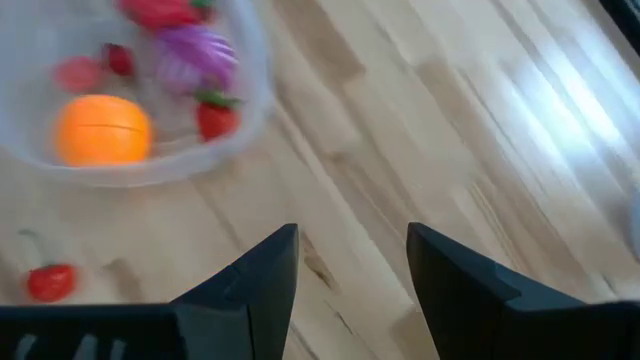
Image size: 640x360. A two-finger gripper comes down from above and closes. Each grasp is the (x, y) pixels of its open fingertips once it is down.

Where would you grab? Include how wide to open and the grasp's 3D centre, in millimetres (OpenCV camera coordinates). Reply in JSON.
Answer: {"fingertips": [[91, 55], [117, 94]], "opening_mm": 37, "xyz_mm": [-170, -81, 246]}

